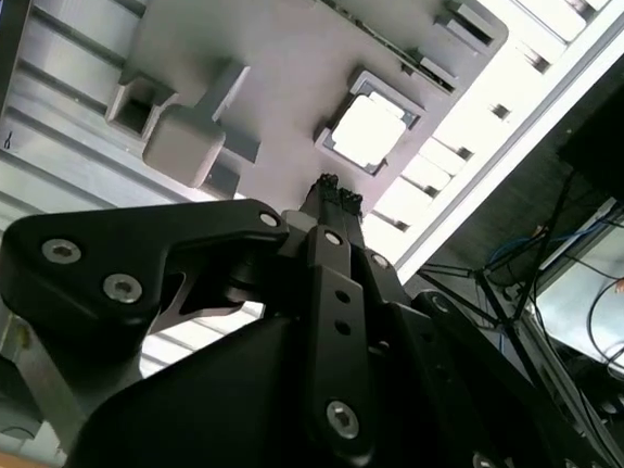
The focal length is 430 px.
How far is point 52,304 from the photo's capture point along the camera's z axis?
67 millimetres

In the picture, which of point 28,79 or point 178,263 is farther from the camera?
point 28,79

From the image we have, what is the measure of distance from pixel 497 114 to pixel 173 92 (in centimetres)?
24.3

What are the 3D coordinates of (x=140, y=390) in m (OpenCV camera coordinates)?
(-0.025, 0.022, 0.060)

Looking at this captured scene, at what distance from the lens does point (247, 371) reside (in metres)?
0.07

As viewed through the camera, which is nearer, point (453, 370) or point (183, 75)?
point (453, 370)

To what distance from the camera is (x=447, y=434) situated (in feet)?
0.23

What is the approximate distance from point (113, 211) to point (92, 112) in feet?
0.93

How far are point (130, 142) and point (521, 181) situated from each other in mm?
1219

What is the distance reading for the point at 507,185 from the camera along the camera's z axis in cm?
129.2

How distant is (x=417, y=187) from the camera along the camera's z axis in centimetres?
36.5

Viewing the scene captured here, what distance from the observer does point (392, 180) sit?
1.158ft

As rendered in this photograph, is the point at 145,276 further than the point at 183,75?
No

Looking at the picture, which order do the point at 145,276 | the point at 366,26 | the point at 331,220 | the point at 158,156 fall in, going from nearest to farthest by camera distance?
1. the point at 145,276
2. the point at 331,220
3. the point at 158,156
4. the point at 366,26

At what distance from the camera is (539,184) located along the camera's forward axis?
4.230 feet

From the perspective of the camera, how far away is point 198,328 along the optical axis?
444 mm

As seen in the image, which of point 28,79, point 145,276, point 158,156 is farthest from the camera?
point 28,79

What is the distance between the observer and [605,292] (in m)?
1.33

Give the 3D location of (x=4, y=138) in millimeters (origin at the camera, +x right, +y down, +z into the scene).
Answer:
(-245, -76, 333)

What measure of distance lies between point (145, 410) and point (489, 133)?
0.34 meters

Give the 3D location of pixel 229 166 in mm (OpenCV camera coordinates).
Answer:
(-66, -54, 344)

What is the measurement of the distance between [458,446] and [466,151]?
315 millimetres

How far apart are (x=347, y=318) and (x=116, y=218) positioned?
0.168 ft
